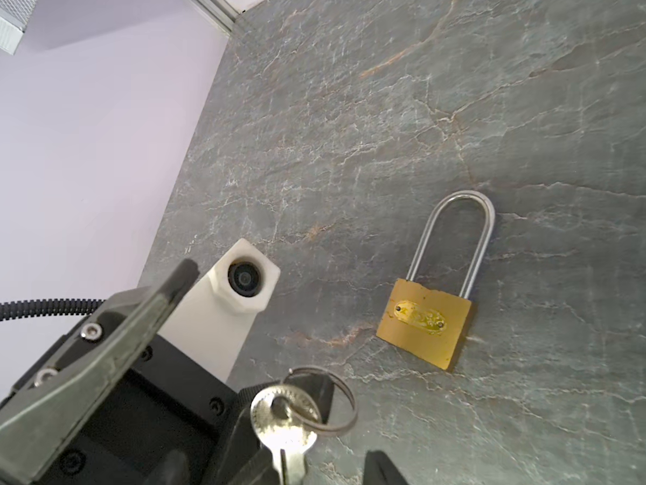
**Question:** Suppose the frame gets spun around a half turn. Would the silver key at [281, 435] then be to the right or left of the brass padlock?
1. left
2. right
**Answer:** 2

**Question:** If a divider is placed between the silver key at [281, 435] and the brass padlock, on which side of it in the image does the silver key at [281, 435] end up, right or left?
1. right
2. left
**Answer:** 2

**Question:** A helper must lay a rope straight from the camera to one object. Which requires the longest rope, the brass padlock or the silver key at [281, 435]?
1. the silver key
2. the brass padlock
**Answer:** 2

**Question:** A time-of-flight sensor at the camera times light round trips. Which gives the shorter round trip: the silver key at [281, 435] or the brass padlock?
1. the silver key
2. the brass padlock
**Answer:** 1

